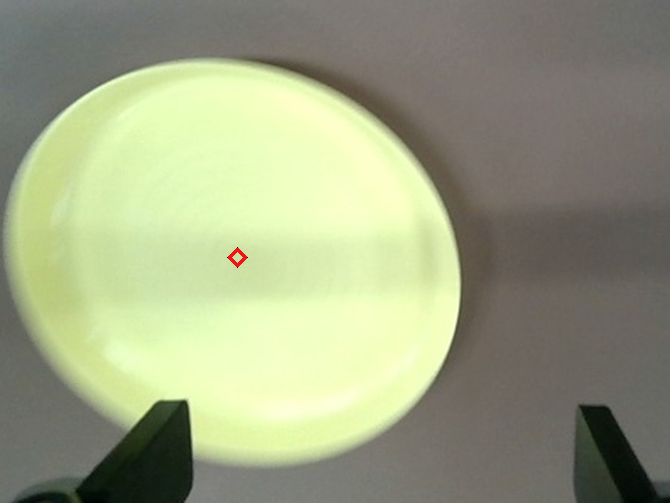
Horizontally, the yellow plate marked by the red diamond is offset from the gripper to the left.
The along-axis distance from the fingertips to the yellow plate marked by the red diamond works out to 120 mm.
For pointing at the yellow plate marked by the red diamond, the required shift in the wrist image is up.
